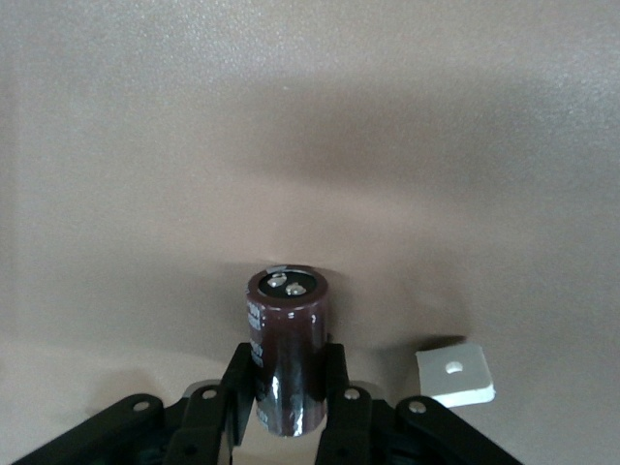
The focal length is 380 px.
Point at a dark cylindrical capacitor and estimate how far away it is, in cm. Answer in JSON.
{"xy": [287, 294], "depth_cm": 13.1}
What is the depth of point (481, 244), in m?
0.138
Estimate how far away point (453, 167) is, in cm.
12.8
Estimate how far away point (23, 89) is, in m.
0.131
